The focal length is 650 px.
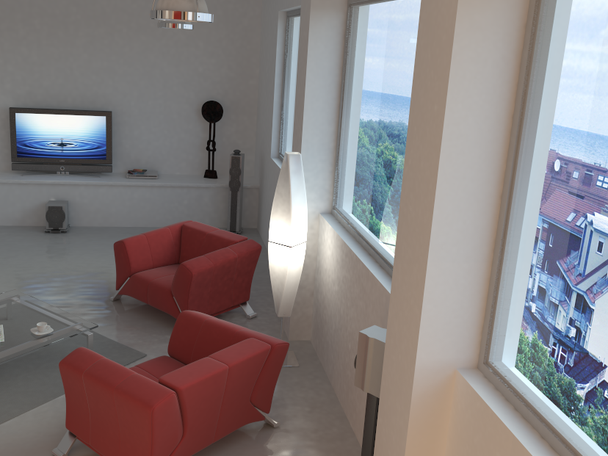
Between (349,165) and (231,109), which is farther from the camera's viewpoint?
(231,109)

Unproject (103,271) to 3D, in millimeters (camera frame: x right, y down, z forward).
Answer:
(-2277, 491, 7318)

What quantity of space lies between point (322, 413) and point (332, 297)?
0.91 metres

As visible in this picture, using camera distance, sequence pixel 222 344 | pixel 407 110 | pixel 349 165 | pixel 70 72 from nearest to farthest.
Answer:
pixel 407 110, pixel 222 344, pixel 349 165, pixel 70 72

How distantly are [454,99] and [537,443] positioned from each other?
1.37m

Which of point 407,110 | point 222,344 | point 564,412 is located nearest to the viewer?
point 564,412

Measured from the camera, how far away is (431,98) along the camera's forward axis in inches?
111

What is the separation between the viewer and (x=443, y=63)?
8.87 feet

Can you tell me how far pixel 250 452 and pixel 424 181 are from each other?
2.36 meters

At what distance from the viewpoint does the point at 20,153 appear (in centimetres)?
885

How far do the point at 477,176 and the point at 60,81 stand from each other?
25.0ft

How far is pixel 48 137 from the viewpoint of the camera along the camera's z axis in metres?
8.87

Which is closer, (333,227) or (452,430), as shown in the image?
(452,430)

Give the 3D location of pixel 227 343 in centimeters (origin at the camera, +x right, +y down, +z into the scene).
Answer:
(-52, 78, 440)

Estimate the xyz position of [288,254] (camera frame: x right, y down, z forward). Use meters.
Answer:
(-0.13, 0.21, 5.19)

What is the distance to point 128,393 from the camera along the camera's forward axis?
3.59 metres

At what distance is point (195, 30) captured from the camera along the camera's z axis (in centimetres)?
910

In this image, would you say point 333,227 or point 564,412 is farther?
point 333,227

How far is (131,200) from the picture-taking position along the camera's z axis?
899 cm

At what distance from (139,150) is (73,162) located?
95 centimetres

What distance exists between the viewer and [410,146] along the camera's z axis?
10.0 ft

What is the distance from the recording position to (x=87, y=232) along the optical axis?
870 centimetres

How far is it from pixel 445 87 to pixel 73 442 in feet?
10.3
